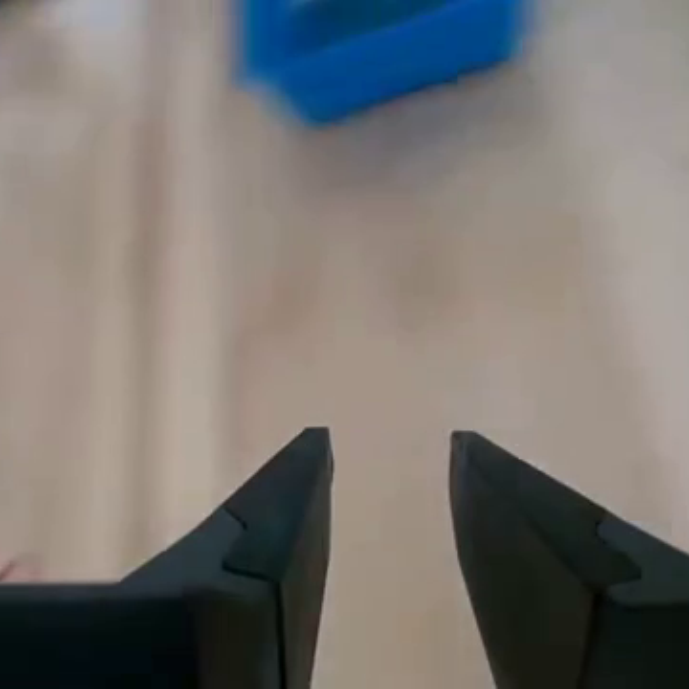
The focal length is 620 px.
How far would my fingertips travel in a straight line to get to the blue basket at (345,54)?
28 cm
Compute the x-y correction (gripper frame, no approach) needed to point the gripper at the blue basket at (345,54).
1 cm left, 9 cm up
